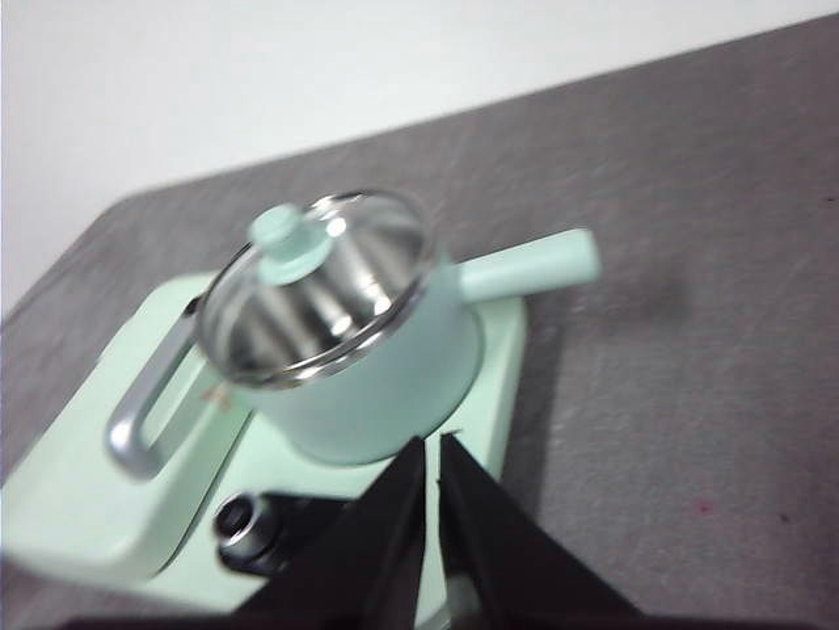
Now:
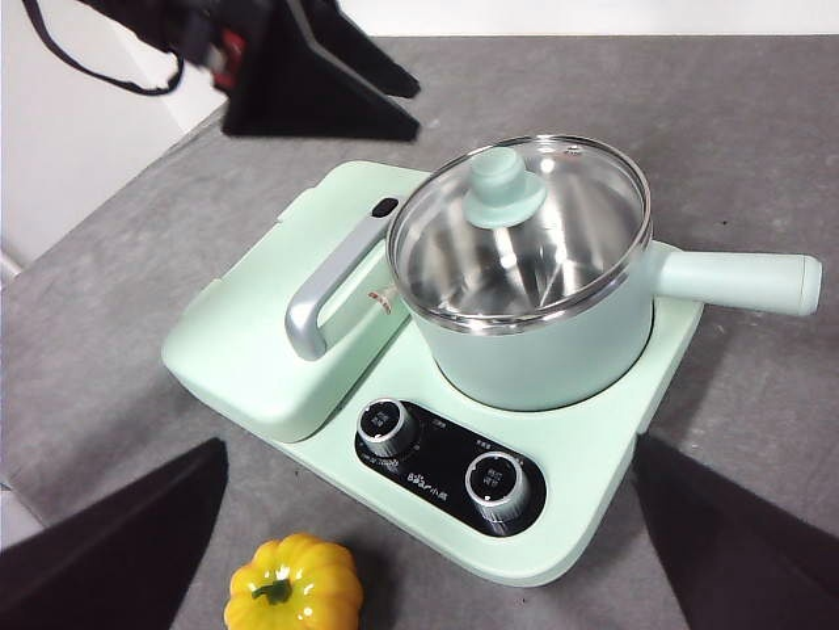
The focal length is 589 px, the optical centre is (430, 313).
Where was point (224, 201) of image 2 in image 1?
[50, 368]
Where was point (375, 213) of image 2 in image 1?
[188, 311]
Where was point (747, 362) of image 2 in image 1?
[581, 352]
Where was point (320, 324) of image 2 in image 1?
[151, 442]
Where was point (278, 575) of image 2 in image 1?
out of view
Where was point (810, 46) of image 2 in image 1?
[558, 93]
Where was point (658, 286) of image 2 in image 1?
[463, 294]
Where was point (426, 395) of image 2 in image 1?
[285, 479]
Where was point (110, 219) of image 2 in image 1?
out of view
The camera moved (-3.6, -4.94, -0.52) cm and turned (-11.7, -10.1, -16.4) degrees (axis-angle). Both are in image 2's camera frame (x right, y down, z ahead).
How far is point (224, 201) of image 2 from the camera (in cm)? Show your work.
Same point in image 1: (50, 368)
Lens distortion: small
Corrected for the turn = (50, 368) rotated by (11.7, 10.1, 16.4) degrees = (193, 161)
Disparity in y = 161 - 201 = -40 px
Pixels from centre = 161 - 313 = -152 px
Depth = (focal length * move down - pixels from centre * move ahead) / disparity = (589 * (-4.94) - (-152) * (-0.52)) / (-40) = (-2909.66 - 79.04) / (-40) = -2988.7 / (-40) = 74.7 cm
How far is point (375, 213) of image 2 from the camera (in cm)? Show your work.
Same point in image 1: (188, 311)
Lens distortion: small
Corrected for the turn = (188, 311) rotated by (11.7, 10.1, 16.4) degrees = (323, 141)
Disparity in y = 141 - 213 = -72 px
Pixels from centre = 141 - 313 = -172 px
Depth = (focal length * move down - pixels from centre * move ahead) / disparity = (589 * (-4.94) - (-172) * (-0.52)) / (-72) = (-2909.66 - 89.44) / (-72) = -2999.1 / (-72) = 41.7 cm
